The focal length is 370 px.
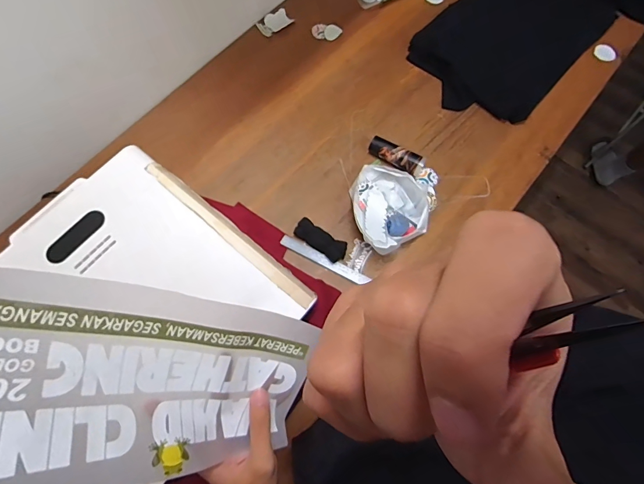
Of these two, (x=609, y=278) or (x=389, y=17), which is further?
(x=609, y=278)

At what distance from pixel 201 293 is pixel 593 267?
1772 mm

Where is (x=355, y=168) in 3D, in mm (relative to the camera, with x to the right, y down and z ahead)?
(85, -186, 944)

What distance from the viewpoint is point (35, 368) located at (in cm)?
23.7

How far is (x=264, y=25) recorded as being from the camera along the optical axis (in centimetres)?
110.7

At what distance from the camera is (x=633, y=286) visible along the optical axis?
175.1 cm

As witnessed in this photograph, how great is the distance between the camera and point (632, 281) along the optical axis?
69.46 inches

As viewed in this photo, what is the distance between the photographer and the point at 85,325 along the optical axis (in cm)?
26.6

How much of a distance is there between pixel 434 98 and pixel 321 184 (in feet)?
1.330

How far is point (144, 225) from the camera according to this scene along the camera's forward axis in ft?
2.346

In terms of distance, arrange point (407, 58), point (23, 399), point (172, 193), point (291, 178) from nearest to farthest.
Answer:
point (23, 399) < point (172, 193) < point (291, 178) < point (407, 58)

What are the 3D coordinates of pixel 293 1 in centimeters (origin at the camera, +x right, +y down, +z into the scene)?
(-8.6, -73.4, 113.6)

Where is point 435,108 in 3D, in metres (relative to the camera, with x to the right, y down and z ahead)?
(0.311, -0.365, 1.015)

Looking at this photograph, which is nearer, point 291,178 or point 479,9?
point 291,178

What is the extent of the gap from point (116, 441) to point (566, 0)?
149.0 cm

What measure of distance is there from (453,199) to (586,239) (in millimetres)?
1150

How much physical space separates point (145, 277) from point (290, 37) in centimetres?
83.3

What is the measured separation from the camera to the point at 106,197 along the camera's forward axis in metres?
0.727

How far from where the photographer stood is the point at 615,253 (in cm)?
173.5

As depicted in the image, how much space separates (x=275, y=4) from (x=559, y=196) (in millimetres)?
1523

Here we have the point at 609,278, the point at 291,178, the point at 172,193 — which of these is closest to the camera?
the point at 172,193

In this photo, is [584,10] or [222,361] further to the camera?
[584,10]

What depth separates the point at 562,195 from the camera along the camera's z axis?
5.820 feet
